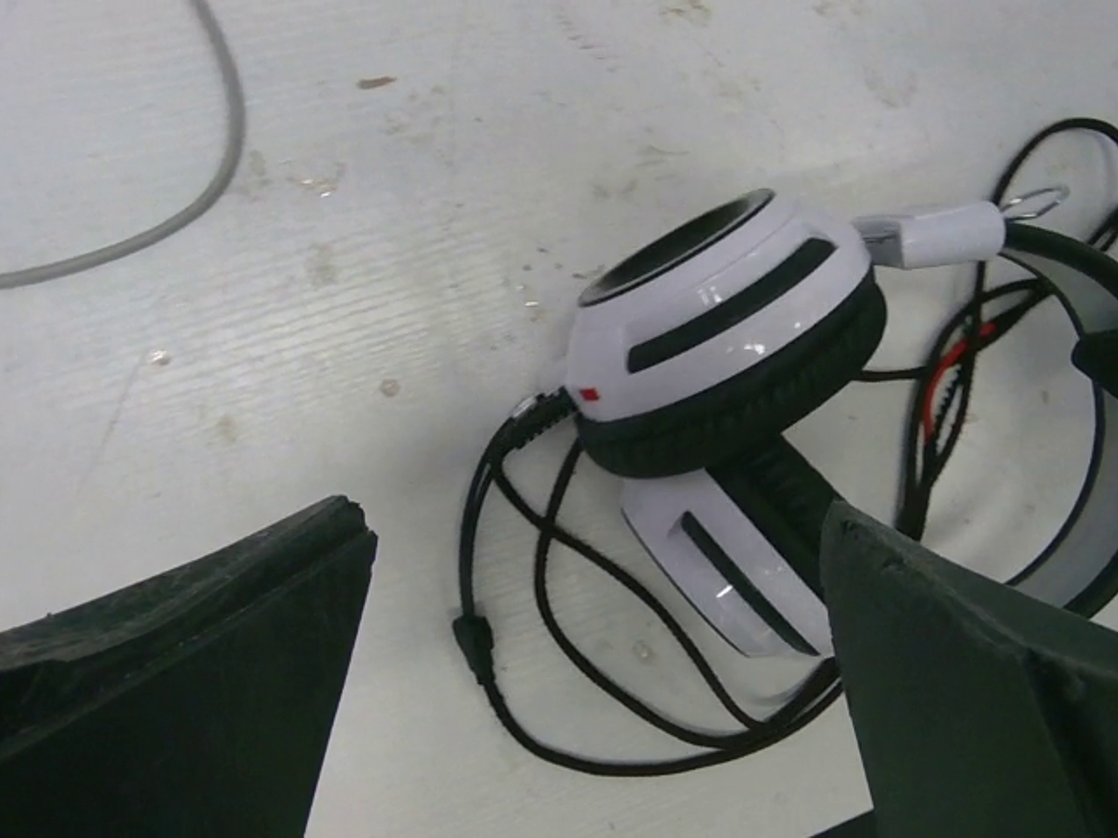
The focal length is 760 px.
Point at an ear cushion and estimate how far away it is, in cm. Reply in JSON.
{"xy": [682, 437], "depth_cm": 20.5}
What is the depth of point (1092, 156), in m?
0.340
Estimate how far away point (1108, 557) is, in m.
0.259
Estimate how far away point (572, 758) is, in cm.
30.3
